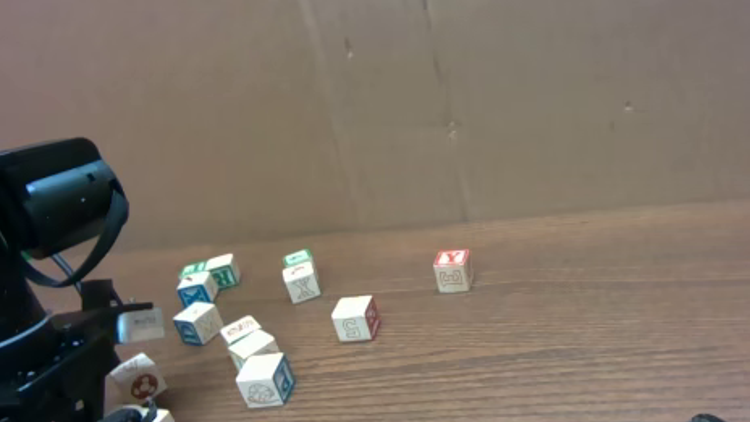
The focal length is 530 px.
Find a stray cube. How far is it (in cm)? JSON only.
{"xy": [356, 314], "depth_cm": 44.9}
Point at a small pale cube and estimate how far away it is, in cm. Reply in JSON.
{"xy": [198, 320], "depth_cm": 51.3}
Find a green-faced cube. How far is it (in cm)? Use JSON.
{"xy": [298, 257], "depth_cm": 58.0}
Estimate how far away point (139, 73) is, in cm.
69.7
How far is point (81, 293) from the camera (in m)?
0.400
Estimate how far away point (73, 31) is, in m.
0.698
